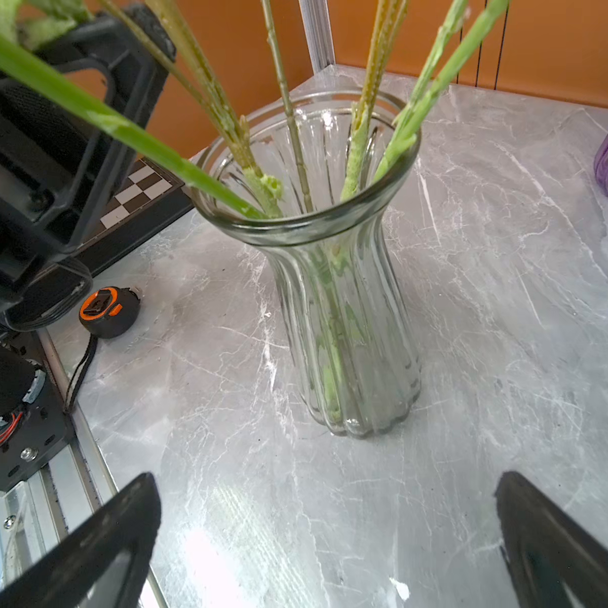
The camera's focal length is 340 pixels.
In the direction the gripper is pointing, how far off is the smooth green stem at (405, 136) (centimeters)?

6.8 cm

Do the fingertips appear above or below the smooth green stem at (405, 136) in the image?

below

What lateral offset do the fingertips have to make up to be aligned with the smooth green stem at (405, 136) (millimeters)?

right: 29 mm

